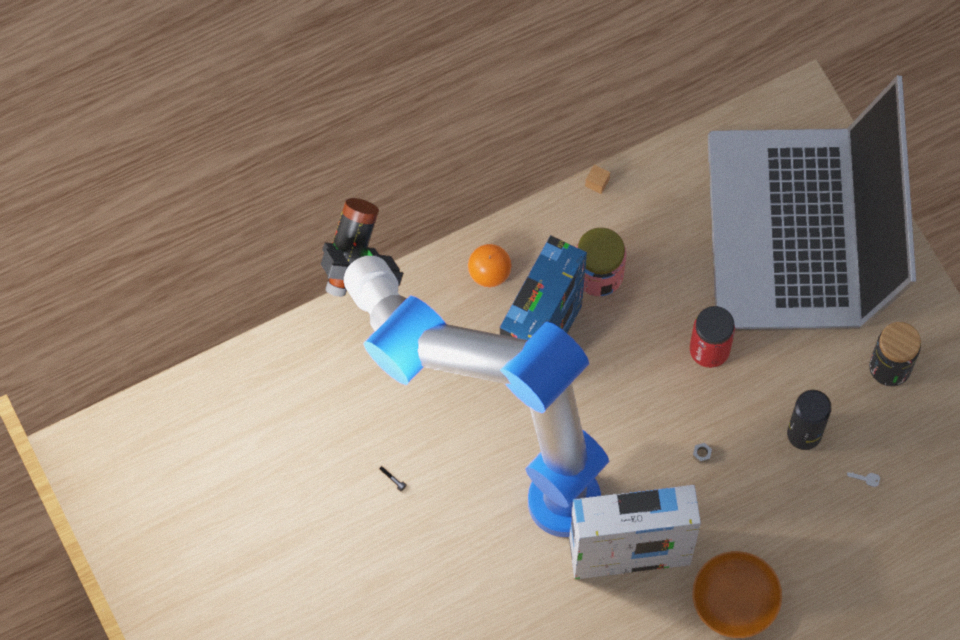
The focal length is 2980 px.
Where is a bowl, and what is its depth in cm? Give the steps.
Location: (737, 594)
Opposite edges: (693, 594), (781, 594)
Size in the image = 781 - 693 = 88 px
True size: about 12.8 cm
Depth = focal length * true size / size in the image = 2980 * 12.8 / 88 = 433.5 cm
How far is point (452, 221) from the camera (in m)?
5.29
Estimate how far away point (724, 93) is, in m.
5.37
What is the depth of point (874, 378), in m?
4.49
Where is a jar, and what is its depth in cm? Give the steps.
Location: (895, 354)
Opposite edges: (875, 346), (915, 361)
Size in the image = sqrt((915 - 875)^2 + (361 - 346)^2) = 43 px
True size: about 6.1 cm
Depth = focal length * true size / size in the image = 2980 * 6.1 / 43 = 422.7 cm
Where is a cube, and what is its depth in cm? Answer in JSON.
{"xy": [597, 179], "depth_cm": 457.4}
